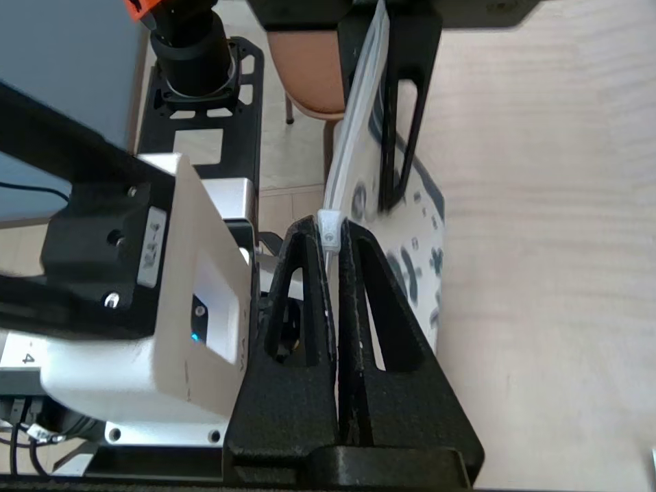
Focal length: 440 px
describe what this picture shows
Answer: A wrist camera view of black gripper fingers pinching the white slider on a printed zip bag, with another black gripper holding the bag further up, next to a light wood table.
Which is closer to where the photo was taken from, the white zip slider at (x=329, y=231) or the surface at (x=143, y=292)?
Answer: the white zip slider at (x=329, y=231)
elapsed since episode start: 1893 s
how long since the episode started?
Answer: 1893 s
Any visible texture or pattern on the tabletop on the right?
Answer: Yes, it has a pale wood-grain pattern with faint streaks.
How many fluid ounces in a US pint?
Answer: 16 fl oz
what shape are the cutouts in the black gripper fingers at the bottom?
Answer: They're elongated, roughly triangular openings with rounded corners.
